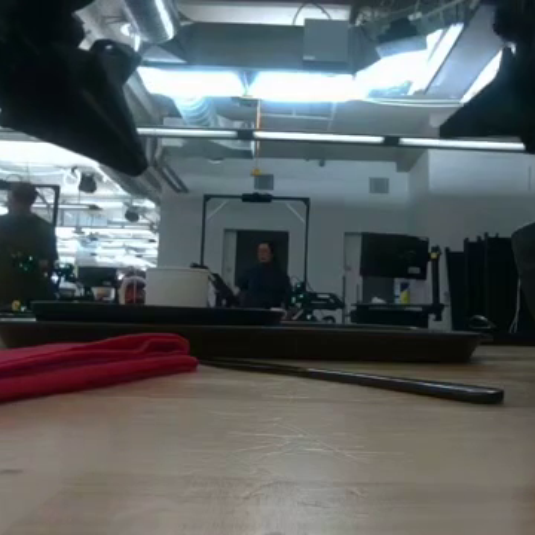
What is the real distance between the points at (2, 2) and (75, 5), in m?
0.047
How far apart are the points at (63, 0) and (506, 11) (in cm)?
33.5
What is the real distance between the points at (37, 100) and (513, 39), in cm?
38.3
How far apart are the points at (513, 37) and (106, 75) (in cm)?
33.9
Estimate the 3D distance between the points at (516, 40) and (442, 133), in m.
0.110
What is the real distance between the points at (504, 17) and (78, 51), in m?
0.339
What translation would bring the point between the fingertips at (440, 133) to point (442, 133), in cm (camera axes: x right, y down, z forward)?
0.0, 0.1, -0.5
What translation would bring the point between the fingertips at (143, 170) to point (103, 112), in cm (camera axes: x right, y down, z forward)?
-1.8, -3.1, -1.7
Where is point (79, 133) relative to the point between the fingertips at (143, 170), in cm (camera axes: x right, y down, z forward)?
-3.3, -1.9, -1.6
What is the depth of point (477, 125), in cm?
39.1
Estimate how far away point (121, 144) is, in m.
0.292
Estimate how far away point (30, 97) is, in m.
0.268
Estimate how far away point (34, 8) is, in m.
0.264
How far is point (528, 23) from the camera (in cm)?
38.9
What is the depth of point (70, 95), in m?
0.281
